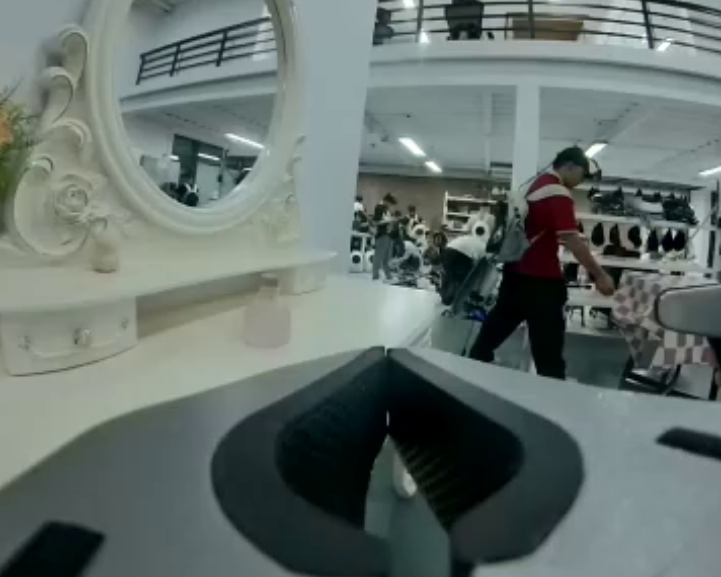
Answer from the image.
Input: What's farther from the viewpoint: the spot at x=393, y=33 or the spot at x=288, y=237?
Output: spot at x=393, y=33
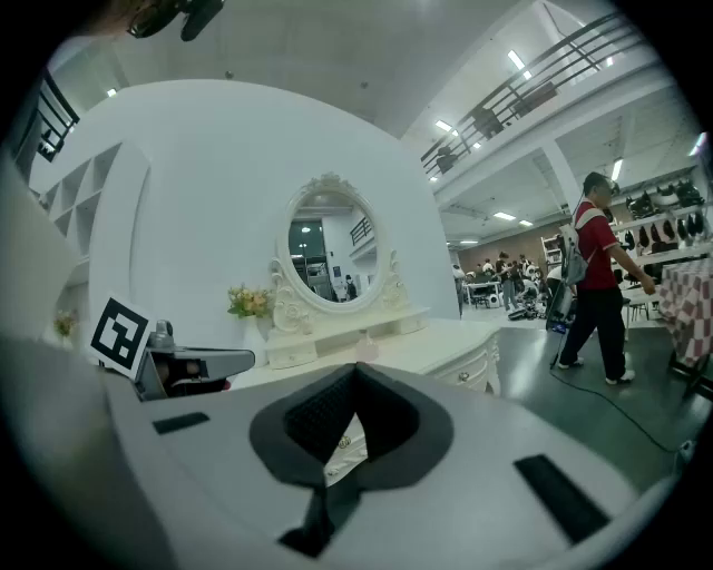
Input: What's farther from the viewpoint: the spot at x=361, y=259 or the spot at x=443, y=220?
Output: spot at x=443, y=220
